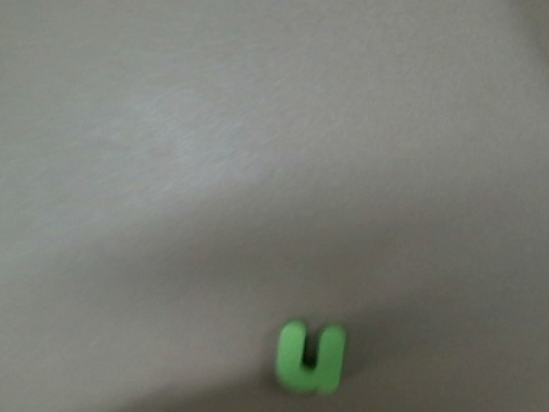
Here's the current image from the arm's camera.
Q1. camera to the surface at [195, 375] distance pls
(in centimeters)
A1. The surface at [195, 375] is at a depth of 20.2 cm.

Q2. camera to the surface at [406, 334] distance pls
(in centimeters)
A2. The surface at [406, 334] is at a depth of 20.7 cm.

Q3. camera to the surface at [204, 178] distance pls
(in centimeters)
A3. The surface at [204, 178] is at a depth of 20.1 cm.

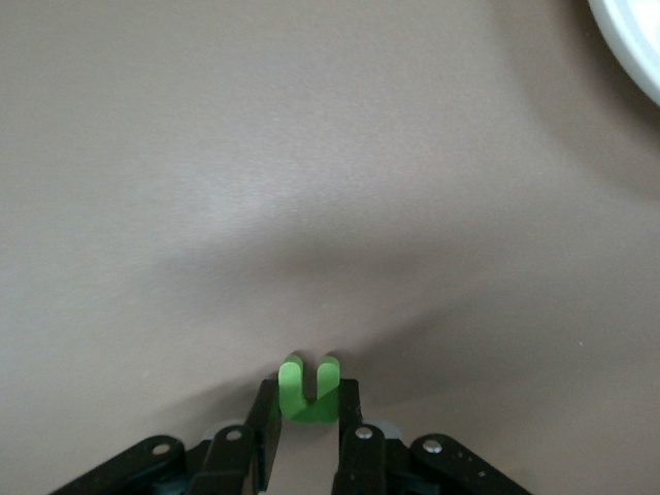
Q4. camera to the surface at [41, 185] distance pls
(in centimeters)
A4. The surface at [41, 185] is at a depth of 15.6 cm.

Q5. camera to the surface at [186, 422] distance pls
(in centimeters)
A5. The surface at [186, 422] is at a depth of 16.5 cm.

Q6. camera to the surface at [150, 401] distance pls
(in centimeters)
A6. The surface at [150, 401] is at a depth of 16.4 cm.

